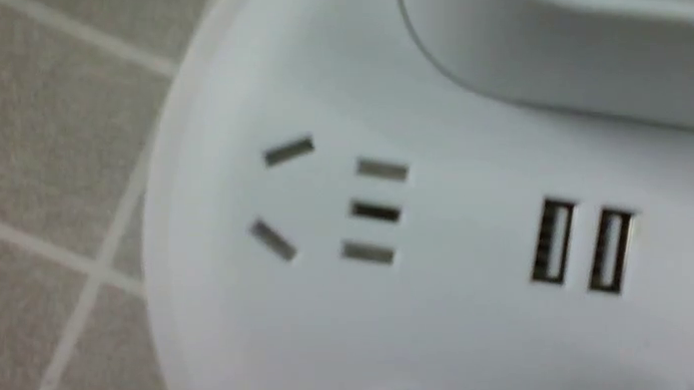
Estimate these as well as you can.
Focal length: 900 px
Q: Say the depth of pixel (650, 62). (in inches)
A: 3.7 in
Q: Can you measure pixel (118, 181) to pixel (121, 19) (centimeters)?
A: 2.8 cm
